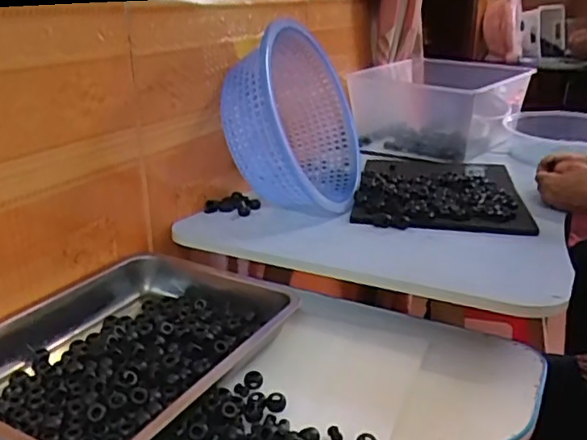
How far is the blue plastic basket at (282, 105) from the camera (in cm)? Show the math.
Endpoints: (269, 23), (333, 216)
Actual span: about 30.7 cm
Span in the image = sqrt((333 - 269)^2 + (216 - 23)^2) = 203 px
Focal length: about 600 px
Distance from the camera = focal length * actual span / span in the image = 600 * 30.7 / 203 = 90.7 cm
